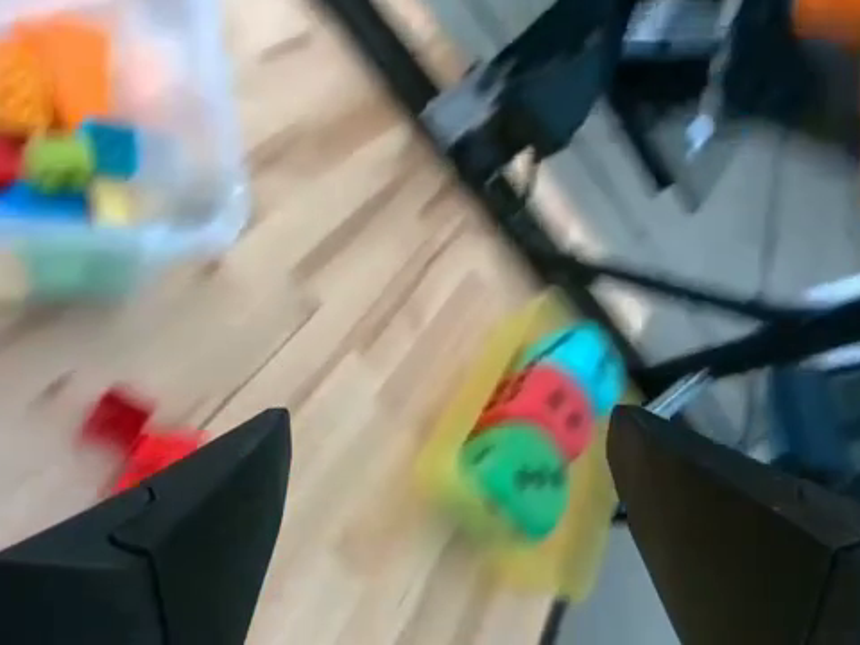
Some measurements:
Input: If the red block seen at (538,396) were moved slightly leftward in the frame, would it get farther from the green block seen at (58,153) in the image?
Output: no
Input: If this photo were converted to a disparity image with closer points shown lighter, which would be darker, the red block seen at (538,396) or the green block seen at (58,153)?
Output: the red block
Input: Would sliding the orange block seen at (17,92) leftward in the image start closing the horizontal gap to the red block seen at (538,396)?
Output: no
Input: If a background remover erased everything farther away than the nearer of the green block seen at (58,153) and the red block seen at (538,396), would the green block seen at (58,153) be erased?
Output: no
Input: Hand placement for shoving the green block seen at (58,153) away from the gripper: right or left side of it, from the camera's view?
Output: right
